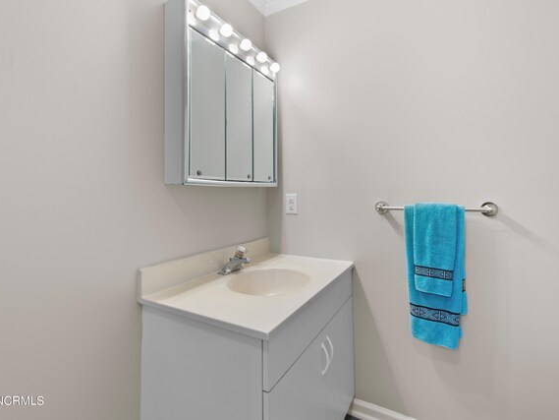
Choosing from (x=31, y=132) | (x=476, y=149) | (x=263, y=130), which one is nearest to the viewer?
(x=31, y=132)

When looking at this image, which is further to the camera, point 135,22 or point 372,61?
point 372,61

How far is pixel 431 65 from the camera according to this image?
1225 millimetres

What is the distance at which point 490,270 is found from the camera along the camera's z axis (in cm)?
115

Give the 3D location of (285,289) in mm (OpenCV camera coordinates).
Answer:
(26, 389, 1326)

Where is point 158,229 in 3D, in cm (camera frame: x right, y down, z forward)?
(-46, 8, 102)

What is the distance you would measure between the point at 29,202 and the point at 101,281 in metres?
0.31

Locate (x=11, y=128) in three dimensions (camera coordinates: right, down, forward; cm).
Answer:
(-67, -20, 65)

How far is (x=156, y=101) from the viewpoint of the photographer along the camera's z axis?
1.01 m

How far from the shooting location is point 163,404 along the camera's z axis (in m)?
0.89

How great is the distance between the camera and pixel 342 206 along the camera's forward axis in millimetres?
1428

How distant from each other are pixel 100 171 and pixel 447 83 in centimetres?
141

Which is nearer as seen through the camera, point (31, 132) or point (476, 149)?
point (31, 132)

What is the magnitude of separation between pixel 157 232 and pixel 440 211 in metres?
1.15

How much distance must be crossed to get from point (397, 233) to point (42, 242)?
134 cm

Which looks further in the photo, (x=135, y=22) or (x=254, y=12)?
(x=254, y=12)

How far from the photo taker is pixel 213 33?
111 centimetres

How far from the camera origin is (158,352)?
903mm

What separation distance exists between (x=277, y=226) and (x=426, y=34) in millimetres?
1175

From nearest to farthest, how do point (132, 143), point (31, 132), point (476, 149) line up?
1. point (31, 132)
2. point (132, 143)
3. point (476, 149)

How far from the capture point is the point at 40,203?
70 centimetres

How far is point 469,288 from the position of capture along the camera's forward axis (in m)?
1.19

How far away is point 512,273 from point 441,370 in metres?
0.52
